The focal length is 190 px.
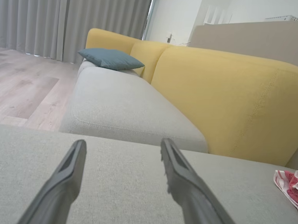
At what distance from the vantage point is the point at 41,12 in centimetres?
312.4

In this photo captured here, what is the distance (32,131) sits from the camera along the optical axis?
40.5cm

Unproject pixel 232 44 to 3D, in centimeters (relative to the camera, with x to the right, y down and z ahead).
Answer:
(54.2, -44.3, 136.6)

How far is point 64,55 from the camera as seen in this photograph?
345.5cm

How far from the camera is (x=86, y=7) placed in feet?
10.86

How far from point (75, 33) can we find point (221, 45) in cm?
282.2

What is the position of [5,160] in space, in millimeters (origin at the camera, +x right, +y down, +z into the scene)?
(-239, 81, 280)

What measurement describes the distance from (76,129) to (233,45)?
46.77 inches

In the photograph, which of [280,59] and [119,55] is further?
[119,55]

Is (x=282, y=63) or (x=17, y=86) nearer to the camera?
(x=282, y=63)

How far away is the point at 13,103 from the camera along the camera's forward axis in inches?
49.87

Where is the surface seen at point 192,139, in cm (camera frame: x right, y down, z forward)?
(16.3, 10.6, 74.8)

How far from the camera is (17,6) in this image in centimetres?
299.2

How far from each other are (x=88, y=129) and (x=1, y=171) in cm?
34.8

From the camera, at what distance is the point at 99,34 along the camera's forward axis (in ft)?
9.01

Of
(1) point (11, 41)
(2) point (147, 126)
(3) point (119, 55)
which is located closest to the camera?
(2) point (147, 126)

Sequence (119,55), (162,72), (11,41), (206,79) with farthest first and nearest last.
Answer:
(11,41) → (119,55) → (162,72) → (206,79)

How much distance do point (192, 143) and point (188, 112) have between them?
31.8cm

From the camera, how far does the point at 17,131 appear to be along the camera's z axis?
0.38 metres

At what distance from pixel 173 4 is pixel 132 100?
6.972 feet

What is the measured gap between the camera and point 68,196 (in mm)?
68

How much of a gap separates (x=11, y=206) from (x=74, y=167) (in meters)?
0.22

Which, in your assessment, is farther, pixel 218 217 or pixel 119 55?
pixel 119 55
